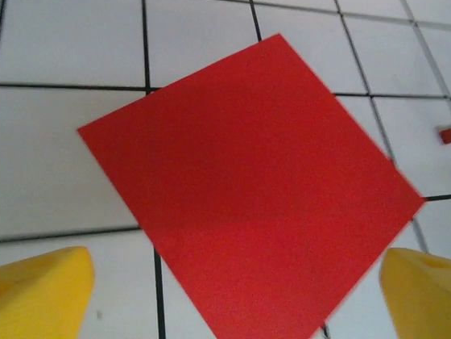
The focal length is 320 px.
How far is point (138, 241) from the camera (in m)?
0.19
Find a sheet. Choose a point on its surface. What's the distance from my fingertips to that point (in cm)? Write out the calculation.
Where the fingertips would meet: pixel (236, 263), depth ≈ 9.4 cm
Sheet: pixel (248, 186), depth ≈ 22.5 cm
Ahead = object depth − fingertip depth = 22.5 − 9.4 = 13.1 cm
Right of the fingertips ≈ 1.1 cm
Down from the fingertips ≈ -0.7 cm
Straight-line distance = √(ahead² + right² + down²) = √(13.1² + 1.1² + (-0.7)²) = 13.2 cm
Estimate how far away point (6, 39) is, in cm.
21.9
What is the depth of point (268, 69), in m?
0.27
